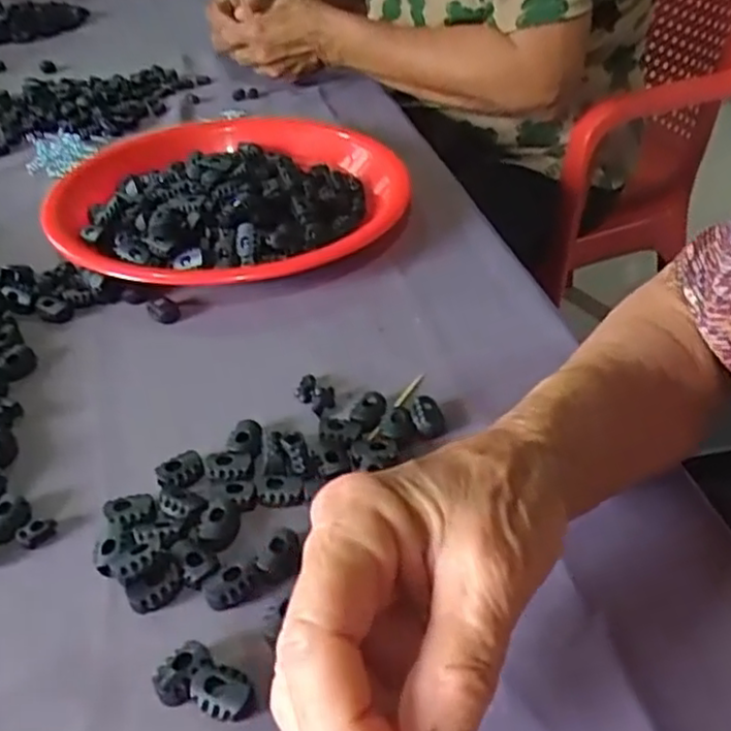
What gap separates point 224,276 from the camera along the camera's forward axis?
1.434 feet

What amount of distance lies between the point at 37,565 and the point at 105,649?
2.13 inches

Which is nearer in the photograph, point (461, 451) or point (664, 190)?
point (461, 451)

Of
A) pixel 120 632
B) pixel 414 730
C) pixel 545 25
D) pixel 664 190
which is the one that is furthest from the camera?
pixel 664 190

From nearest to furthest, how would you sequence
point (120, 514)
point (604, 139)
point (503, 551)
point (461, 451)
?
point (503, 551), point (461, 451), point (120, 514), point (604, 139)

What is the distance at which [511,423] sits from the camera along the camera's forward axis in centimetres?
24.5

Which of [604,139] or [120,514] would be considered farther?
[604,139]

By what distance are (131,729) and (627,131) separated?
729 mm

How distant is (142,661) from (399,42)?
23.64 inches

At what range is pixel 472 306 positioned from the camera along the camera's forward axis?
46.1 centimetres

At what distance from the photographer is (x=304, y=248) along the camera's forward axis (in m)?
0.465

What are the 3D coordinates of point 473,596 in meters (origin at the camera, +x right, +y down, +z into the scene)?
(0.028, 0.060, 0.189)

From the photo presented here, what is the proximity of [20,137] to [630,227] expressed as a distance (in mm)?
670

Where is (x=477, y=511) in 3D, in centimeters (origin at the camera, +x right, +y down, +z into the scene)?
(3.2, 4.1, 20.5)

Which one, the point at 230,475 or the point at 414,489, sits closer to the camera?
the point at 414,489

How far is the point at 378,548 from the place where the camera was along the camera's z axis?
0.634ft

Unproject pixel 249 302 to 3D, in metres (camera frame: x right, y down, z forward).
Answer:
(-0.073, -0.040, 0.454)

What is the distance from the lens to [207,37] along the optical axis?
2.645ft

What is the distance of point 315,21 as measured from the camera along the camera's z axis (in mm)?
689

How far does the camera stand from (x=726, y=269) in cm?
29.8

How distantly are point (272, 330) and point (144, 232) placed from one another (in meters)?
0.110

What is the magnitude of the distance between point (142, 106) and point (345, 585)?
64.9cm

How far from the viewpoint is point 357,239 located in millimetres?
471
